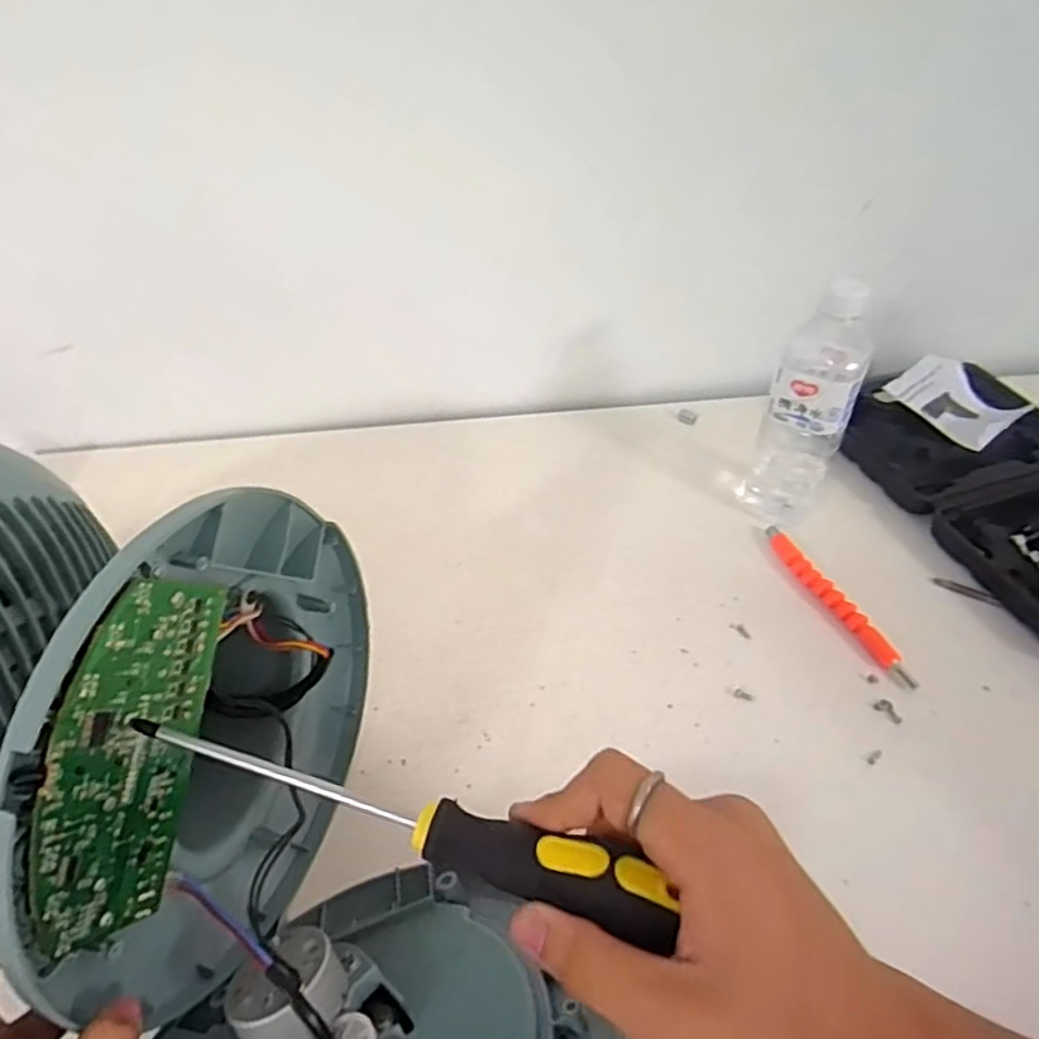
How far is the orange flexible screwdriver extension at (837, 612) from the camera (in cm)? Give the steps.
Edges: (765, 531), (916, 688)
Actual size: about 17.2 cm
Apparent size = sqrt((916 - 765)^2 + (688 - 531)^2) = 218 px
Focal length: about 740 px
Distance from the camera = focal length * actual size / apparent size = 740 * 17.2 / 218 = 58.4 cm
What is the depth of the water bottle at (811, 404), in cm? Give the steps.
Edges: (856, 281), (764, 528)
Actual size: about 21.2 cm
Apparent size = sqrt((856 - 764)^2 + (528 - 281)^2) = 264 px
Distance from the camera = focal length * actual size / apparent size = 740 * 21.2 / 264 = 59.4 cm
